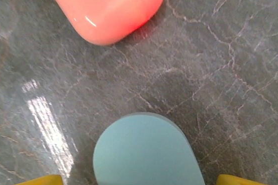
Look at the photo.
To point right at the light teal charging case near (151, 172), the image-frame shift for the gripper is up.
